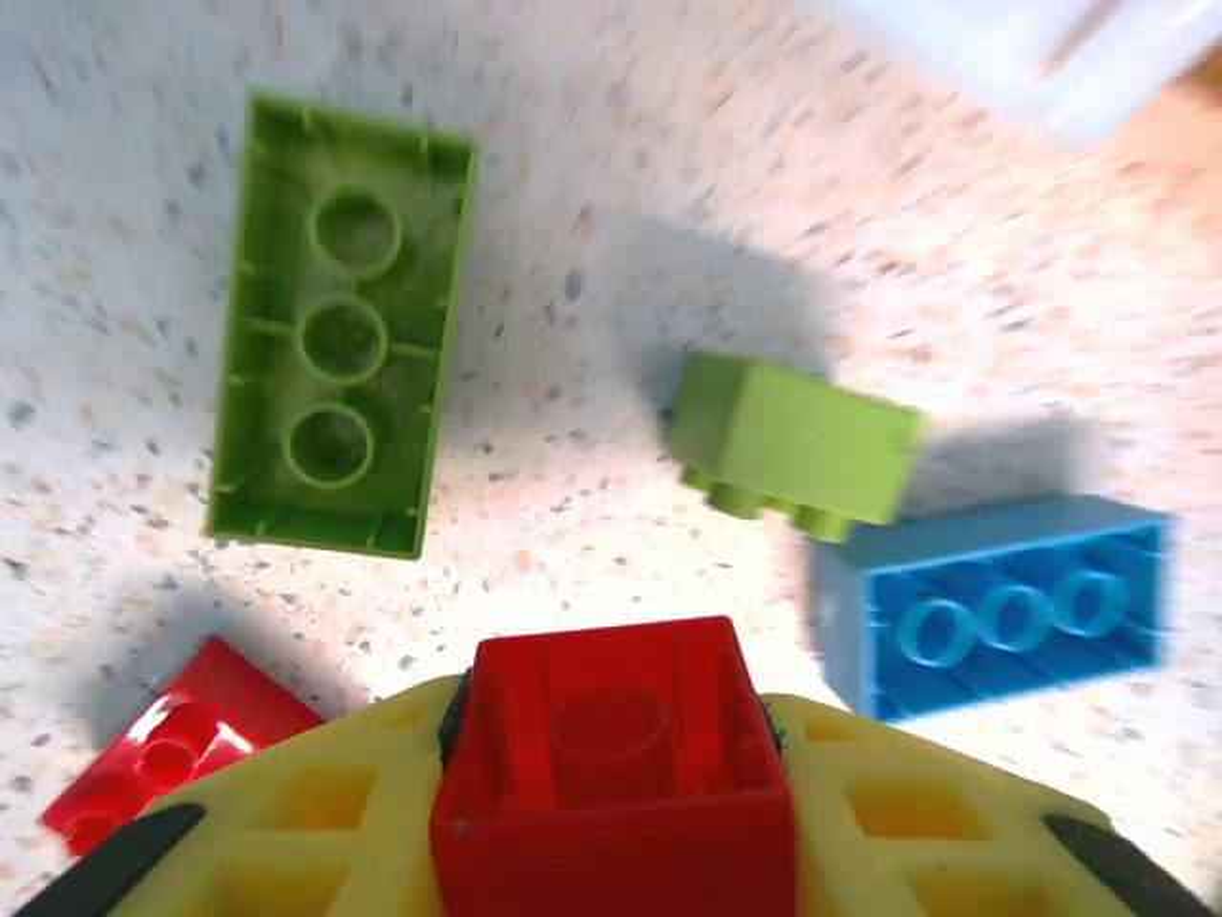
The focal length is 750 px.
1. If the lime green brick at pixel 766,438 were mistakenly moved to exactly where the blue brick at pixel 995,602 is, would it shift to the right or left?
right
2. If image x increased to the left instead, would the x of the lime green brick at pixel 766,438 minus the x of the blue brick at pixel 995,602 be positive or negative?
positive
